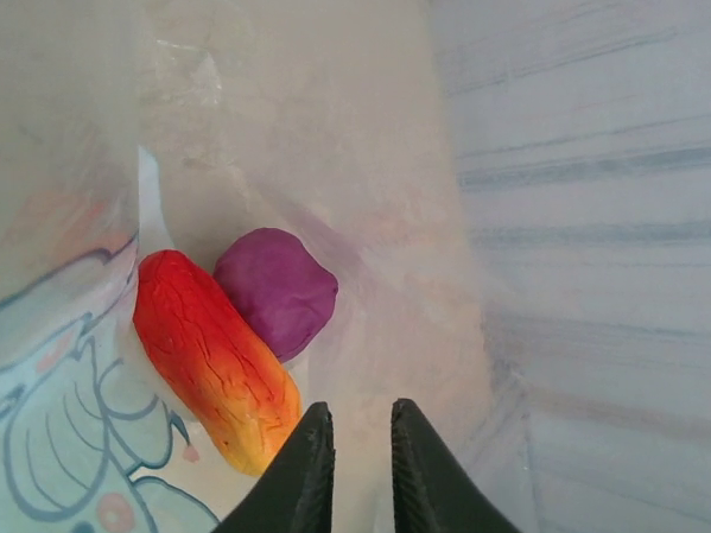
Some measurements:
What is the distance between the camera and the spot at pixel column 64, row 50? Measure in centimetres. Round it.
roughly 23cm
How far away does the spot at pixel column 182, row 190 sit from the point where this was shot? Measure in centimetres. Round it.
roughly 27cm
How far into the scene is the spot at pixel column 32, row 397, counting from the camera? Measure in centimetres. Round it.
roughly 21cm
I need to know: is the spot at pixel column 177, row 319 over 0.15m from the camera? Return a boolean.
true
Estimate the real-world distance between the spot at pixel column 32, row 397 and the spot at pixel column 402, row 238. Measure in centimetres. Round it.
roughly 30cm
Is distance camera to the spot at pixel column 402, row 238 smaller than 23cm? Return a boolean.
false
